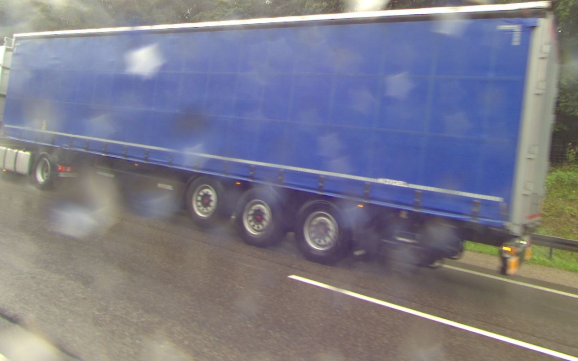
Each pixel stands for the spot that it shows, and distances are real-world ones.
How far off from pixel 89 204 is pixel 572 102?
9.56m

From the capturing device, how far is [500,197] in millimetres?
5758

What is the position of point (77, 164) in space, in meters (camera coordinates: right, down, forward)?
(-5.01, -0.38, 11.00)

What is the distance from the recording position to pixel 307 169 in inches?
292

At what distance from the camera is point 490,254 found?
7.39 metres

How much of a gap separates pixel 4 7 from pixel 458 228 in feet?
151

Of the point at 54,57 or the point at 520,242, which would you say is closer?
the point at 520,242

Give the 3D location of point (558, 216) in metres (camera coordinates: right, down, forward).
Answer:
(3.32, 0.42, 5.44)

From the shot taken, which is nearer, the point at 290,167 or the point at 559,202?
the point at 559,202

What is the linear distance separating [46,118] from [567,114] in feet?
38.0

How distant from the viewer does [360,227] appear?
7.01m

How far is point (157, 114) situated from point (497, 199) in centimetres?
680

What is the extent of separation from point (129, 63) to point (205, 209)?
3.73 meters

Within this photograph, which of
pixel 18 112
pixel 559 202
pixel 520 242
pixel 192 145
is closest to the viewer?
pixel 559 202

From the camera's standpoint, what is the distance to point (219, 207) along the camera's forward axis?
8589 mm

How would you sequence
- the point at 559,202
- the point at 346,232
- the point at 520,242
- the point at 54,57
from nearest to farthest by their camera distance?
the point at 559,202, the point at 520,242, the point at 346,232, the point at 54,57

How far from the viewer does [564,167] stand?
5.39 meters

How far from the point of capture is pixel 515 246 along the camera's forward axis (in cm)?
607

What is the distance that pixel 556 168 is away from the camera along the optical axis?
545 cm

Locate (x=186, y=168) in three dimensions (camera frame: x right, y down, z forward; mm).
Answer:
(-1978, -229, 8894)

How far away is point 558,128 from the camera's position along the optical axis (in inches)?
214

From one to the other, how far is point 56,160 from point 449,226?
9436 millimetres

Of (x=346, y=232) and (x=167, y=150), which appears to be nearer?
(x=346, y=232)
